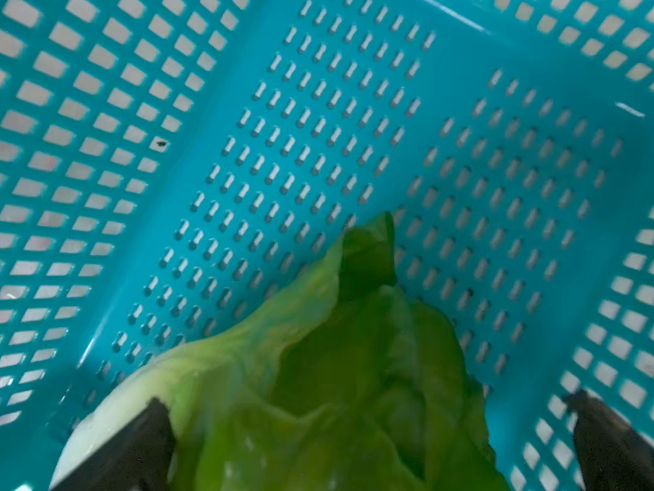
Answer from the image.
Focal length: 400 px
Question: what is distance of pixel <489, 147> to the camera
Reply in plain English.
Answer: Relative to the camera, pixel <489, 147> sits at a depth of 18 centimeters.

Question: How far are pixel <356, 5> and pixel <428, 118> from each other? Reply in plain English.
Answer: The straight-line distance between pixel <356, 5> and pixel <428, 118> is 6 centimeters.

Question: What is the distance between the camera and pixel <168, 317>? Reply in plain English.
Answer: From the viewpoint of this photo, pixel <168, 317> is 21 centimeters away.

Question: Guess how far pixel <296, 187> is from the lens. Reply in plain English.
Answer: Pixel <296, 187> is at a depth of 20 centimeters.

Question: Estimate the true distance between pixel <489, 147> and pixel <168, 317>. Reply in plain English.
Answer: Straight-line distance, pixel <489, 147> to pixel <168, 317>: 17 centimeters.

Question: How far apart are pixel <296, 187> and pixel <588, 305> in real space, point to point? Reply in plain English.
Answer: Between pixel <296, 187> and pixel <588, 305>, the distance is 14 centimeters.

